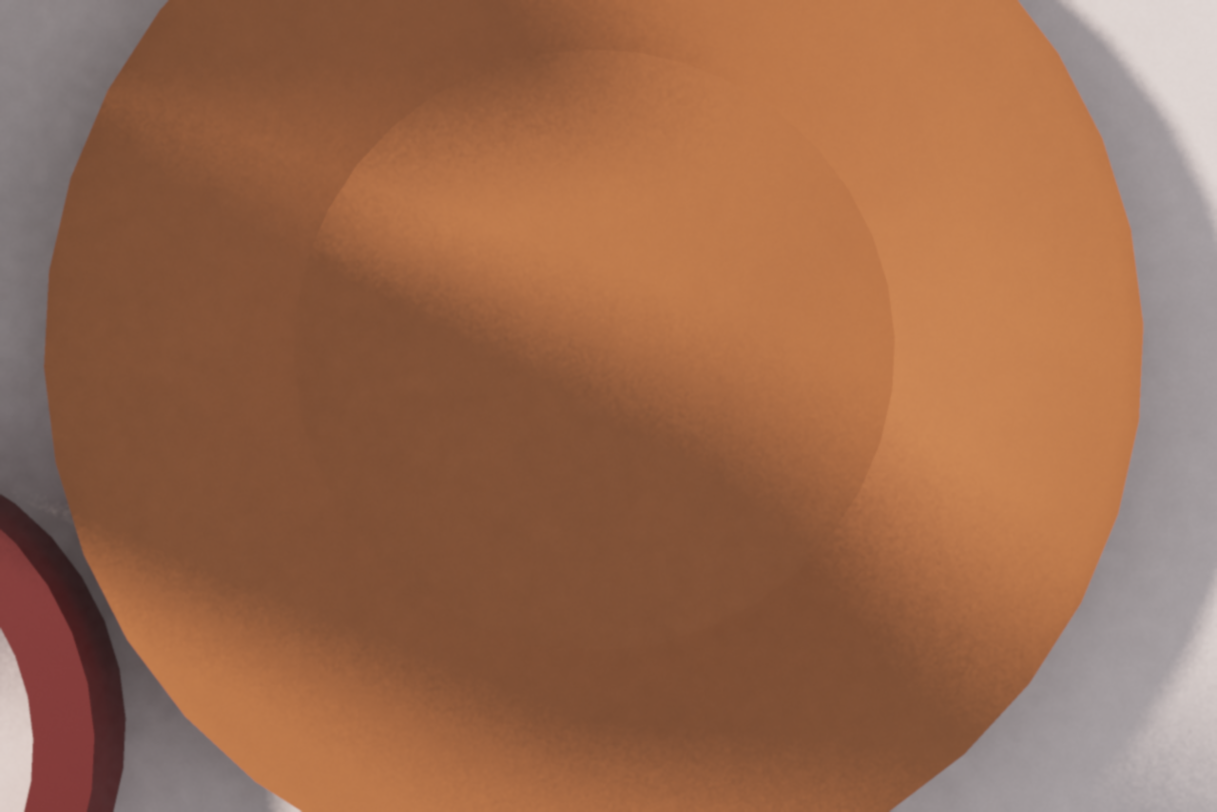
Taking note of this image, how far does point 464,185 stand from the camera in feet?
1.27

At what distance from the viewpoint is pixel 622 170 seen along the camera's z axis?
38.8 centimetres

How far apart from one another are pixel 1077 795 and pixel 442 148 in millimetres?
151

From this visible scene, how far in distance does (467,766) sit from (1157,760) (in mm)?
115

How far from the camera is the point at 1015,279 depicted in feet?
1.25

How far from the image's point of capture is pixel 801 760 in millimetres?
377

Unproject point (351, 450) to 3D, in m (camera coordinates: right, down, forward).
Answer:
(-0.042, 0.007, 0.388)

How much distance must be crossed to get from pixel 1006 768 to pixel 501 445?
3.93 inches

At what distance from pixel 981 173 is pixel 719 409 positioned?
57 millimetres

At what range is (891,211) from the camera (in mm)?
386

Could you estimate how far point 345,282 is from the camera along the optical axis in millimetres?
388

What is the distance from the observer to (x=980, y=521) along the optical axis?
379mm

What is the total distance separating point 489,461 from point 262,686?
0.170ft

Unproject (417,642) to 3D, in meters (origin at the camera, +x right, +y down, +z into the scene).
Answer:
(-0.031, 0.039, 0.384)

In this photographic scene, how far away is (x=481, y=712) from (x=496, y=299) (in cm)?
6.8

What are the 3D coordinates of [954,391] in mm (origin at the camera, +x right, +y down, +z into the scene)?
(56, -2, 383)

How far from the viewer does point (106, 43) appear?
39.3 cm

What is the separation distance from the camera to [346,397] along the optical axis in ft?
1.27
